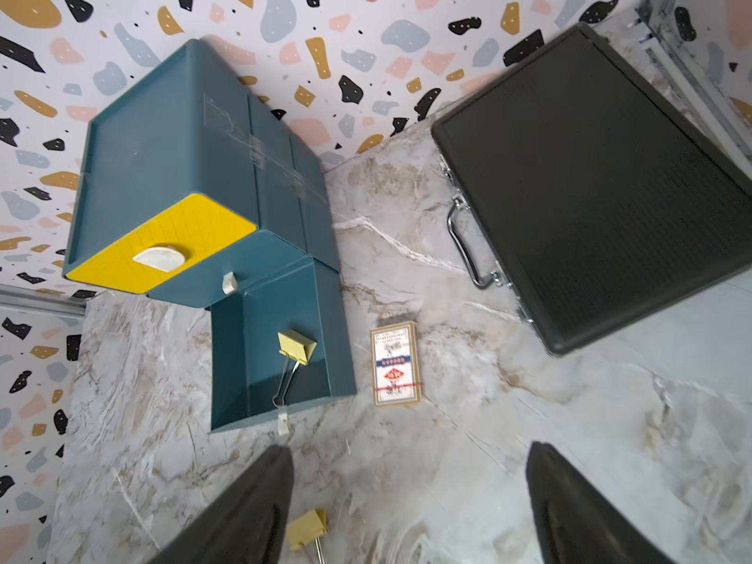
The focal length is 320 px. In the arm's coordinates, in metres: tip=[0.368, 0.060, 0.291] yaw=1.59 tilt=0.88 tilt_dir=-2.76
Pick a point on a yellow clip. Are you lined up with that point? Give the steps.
Yellow clip: at (297, 345)
Where the gripper would land, going straight down: (514, 418)
Gap right in the image ≈ -0.277 m
Gap up in the image ≈ 0.080 m
Image right, in the arm's axes = (cos(yaw), sin(yaw)) = (cos(1.59), sin(1.59)) = (-0.019, 1.000)
Image up, in the arm's axes = (-sin(yaw), cos(yaw)) = (-1.000, -0.019)
Move = gap right · image right + gap up · image up = -0.277 · (-0.019, 1.000) + 0.080 · (-1.000, -0.019) = (-0.075, -0.279) m
Goal = tip + move = (0.368, 0.060) + (-0.075, -0.279) = (0.293, -0.219) m
Length of the move = √((-0.075)² + (-0.279)²) = 0.289 m
Lined up (within 0.02 m)? 0.289 ≥ 0.02, so no
